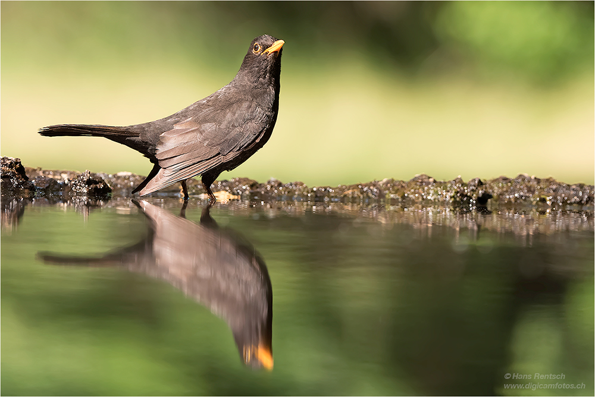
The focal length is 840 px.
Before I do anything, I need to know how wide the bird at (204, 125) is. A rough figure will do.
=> approx. 9 centimetres
